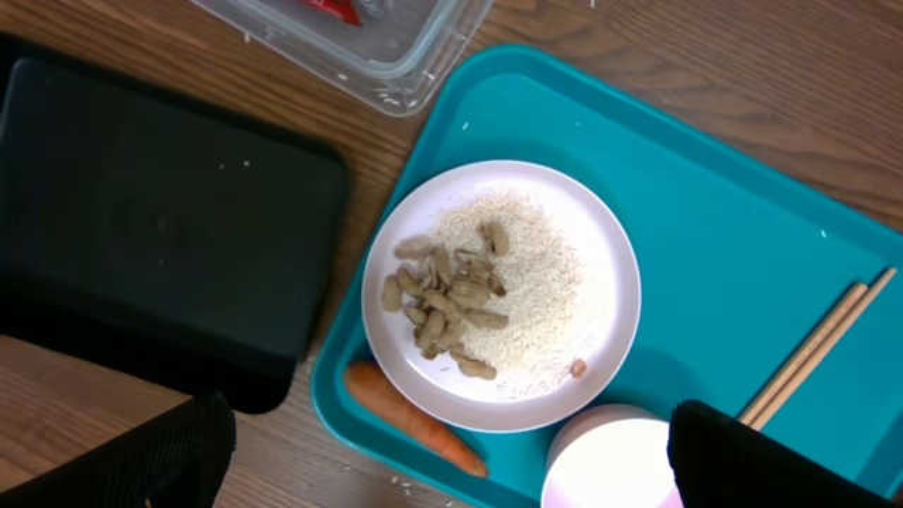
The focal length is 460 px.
- If the teal tray at (754, 249) were pushed sideways toward the image's middle, would it go left or right?
- Left
- Is the teal tray at (754, 249) closer to the right or left edge of the photo?
- Right
